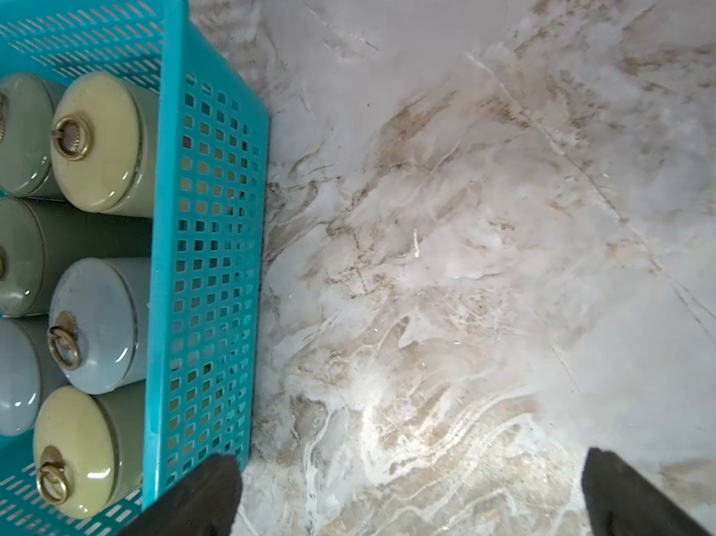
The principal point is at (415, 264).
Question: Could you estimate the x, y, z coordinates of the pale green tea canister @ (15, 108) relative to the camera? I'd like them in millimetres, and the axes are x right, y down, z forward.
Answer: (-262, -94, 241)

